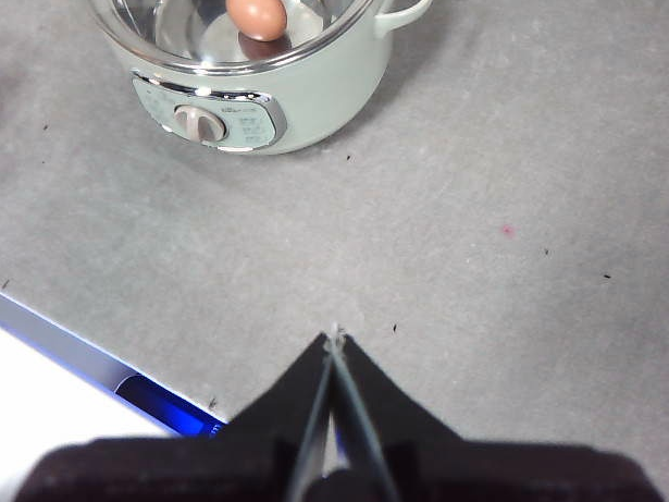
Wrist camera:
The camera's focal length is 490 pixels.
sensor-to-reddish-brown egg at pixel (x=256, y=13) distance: 0.408m
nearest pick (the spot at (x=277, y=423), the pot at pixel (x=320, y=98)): the spot at (x=277, y=423)
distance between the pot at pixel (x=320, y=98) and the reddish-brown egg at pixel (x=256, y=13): 0.097m
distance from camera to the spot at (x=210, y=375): 0.409m
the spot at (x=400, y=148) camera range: 0.460m
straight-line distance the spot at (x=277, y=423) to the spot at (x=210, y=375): 0.347m
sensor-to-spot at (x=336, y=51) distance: 0.352m
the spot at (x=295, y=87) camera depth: 0.360m
